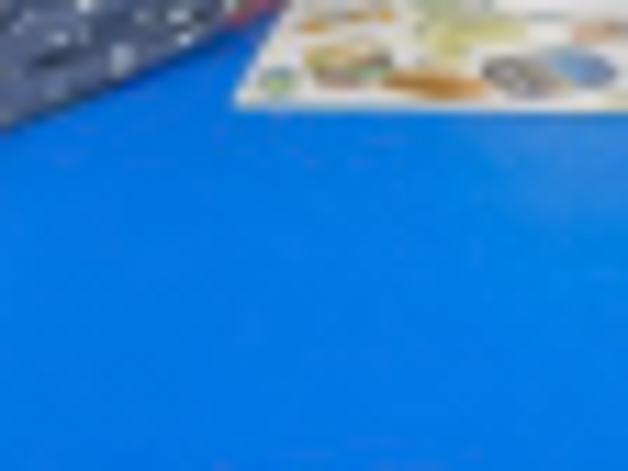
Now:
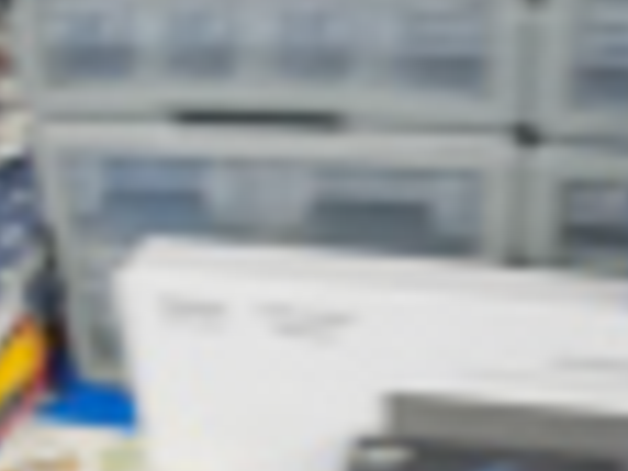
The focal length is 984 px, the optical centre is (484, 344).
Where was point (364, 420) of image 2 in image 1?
out of view
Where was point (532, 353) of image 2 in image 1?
out of view
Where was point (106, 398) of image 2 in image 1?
out of view
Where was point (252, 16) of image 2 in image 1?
out of view
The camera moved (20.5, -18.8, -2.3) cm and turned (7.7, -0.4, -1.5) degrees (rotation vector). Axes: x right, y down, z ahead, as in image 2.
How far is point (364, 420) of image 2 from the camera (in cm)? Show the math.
In image 1: out of view, so can't triangulate
Depth by eye: about 51.7 cm
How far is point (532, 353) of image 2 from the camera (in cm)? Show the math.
In image 1: out of view, so can't triangulate
Depth by eye: about 48.1 cm
